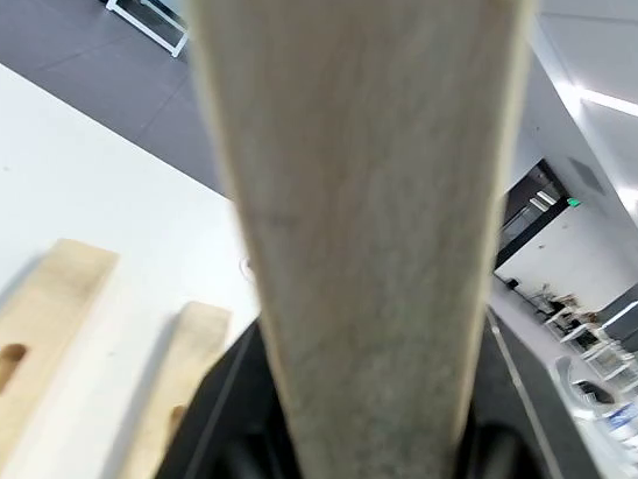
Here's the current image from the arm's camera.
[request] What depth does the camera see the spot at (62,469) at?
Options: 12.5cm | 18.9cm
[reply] 18.9cm
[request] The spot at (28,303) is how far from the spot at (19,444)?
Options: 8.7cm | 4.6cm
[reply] 8.7cm
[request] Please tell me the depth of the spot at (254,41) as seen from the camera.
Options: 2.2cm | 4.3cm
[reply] 4.3cm
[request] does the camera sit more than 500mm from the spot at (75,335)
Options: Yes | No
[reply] No
